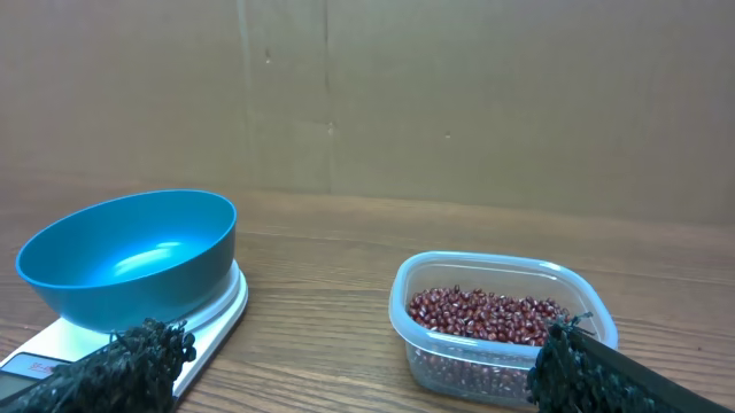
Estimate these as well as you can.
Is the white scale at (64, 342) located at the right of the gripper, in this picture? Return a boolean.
False
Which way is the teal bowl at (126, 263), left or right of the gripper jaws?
Left.
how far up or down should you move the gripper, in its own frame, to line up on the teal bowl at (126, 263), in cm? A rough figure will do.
14 cm down.
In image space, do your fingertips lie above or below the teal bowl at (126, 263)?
Below.
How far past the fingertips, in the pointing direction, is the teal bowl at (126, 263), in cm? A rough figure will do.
25 cm.
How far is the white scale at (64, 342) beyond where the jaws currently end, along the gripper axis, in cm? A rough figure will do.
16 cm.
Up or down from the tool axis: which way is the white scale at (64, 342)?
Down.
